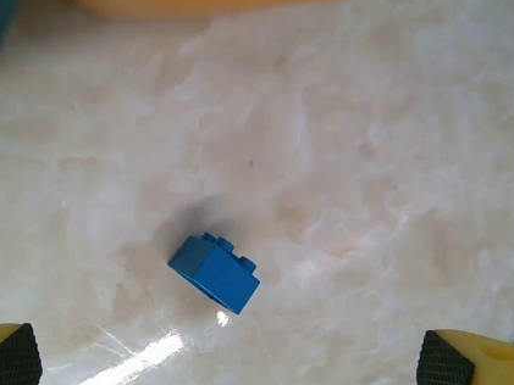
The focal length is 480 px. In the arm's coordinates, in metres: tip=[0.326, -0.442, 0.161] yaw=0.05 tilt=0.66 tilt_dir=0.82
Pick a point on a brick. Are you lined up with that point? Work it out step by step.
Brick: at (215, 272)
Where the gripper would land if lowered vertically: (75, 246)
Offset right in the picture ≈ 0.056 m
Offset up in the picture ≈ -0.011 m
Picture right, in the arm's axes = (cos(yaw), sin(yaw)) = (cos(0.05), sin(0.05)) = (0.999, 0.050)
Picture up, in the arm's axes = (-sin(yaw), cos(yaw)) = (-0.050, 0.999)
Move = offset right · picture right + offset up · picture up = 0.056 · (0.999, 0.050) + (-0.011) · (-0.050, 0.999) = (0.056, -0.008) m
Target = tip + move = (0.326, -0.442) + (0.056, -0.008) = (0.382, -0.450) m
Length of the move = √(0.056² + (-0.008)²) = 0.057 m
Lined up (within 0.02 m)? 0.057 ≥ 0.02, so no
